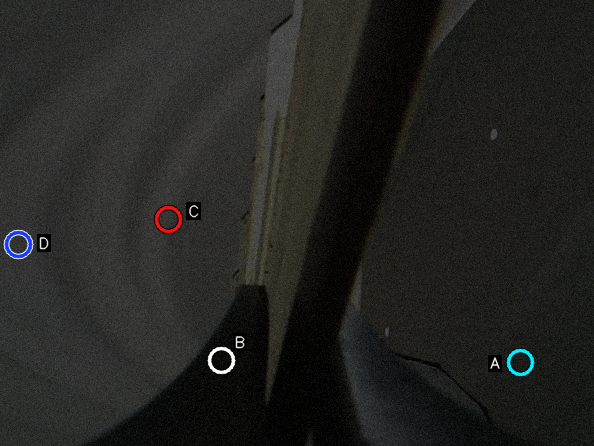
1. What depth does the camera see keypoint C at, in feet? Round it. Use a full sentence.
Along the camera's viewing axis, keypoint C is 5 ft out.
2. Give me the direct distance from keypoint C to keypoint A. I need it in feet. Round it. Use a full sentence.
In the real scene, keypoint C and keypoint A are separated by 9 ft, point to point.
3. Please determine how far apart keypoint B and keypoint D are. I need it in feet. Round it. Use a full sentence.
Keypoint B and keypoint D are 5 ft apart.
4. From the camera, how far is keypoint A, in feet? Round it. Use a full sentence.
Keypoint A lies at roughly 12 ft from the camera.
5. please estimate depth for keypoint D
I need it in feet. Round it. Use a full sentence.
The z-distance from the camera to keypoint D is 5 ft.
